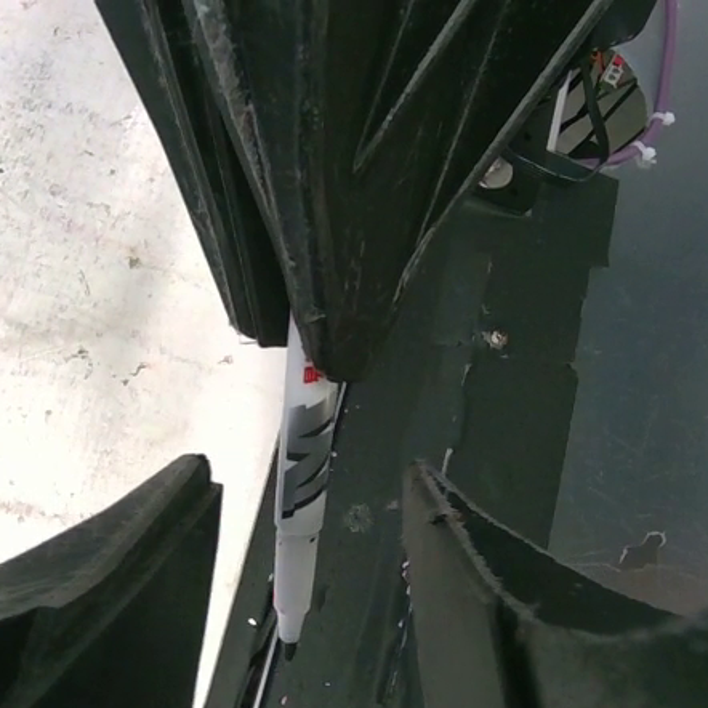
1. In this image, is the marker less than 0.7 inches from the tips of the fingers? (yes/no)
no
